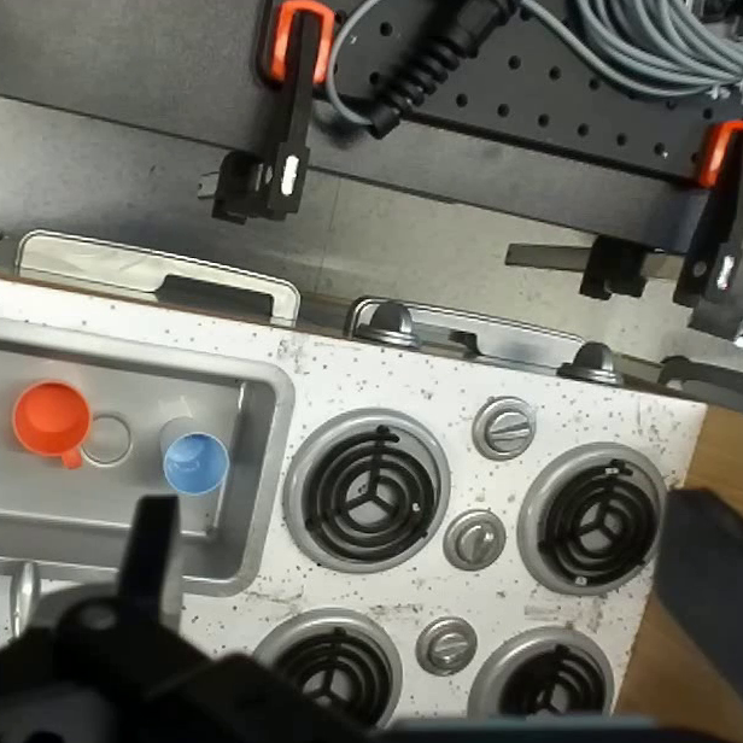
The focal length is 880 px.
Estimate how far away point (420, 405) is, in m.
0.662
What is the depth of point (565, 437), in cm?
68.6
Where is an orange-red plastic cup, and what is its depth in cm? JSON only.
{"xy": [51, 414], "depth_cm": 64.3}
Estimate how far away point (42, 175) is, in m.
1.098
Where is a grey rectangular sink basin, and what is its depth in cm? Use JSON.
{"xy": [13, 510], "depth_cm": 69.2}
